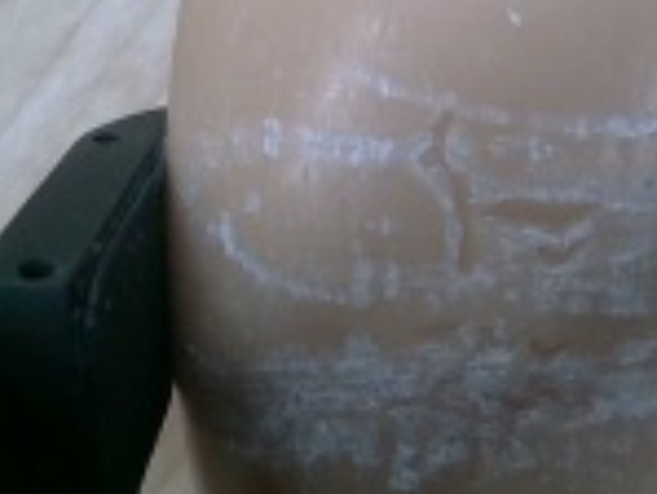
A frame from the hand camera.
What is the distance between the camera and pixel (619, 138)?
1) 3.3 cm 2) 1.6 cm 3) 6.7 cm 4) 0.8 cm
3
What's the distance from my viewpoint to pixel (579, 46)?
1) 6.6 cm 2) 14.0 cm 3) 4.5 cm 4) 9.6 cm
1
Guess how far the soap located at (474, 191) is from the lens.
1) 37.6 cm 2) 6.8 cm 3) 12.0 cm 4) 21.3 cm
2
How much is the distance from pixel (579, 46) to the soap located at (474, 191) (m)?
0.013 m
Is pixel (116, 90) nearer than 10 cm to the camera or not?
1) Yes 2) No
2
